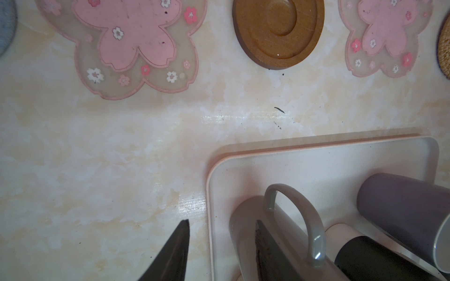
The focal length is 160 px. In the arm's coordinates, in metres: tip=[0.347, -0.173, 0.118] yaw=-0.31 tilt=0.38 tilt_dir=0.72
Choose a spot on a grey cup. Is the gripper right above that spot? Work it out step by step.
Grey cup: pixel (246, 218)
Going straight down, the gripper lands at: (205, 168)
Offset right in the image ≈ 0.044 m
Offset up in the image ≈ -0.053 m
Image right, in the arm's axes = (cos(yaw), sin(yaw)) = (cos(-0.31), sin(-0.31)) = (0.952, -0.305)
Image up, in the arm's axes = (-sin(yaw), cos(yaw)) = (0.305, 0.952)
Move = offset right × image right + offset up × image up = 0.044 × (0.952, -0.305) + (-0.053) × (0.305, 0.952) = (0.026, -0.064) m
New position = tip + move = (0.347, -0.173) + (0.026, -0.064) = (0.373, -0.237) m
Distance to move = √(0.026² + (-0.064)²) = 0.069 m
Lined up (within 0.02 m)? 0.069 ≥ 0.02, so no
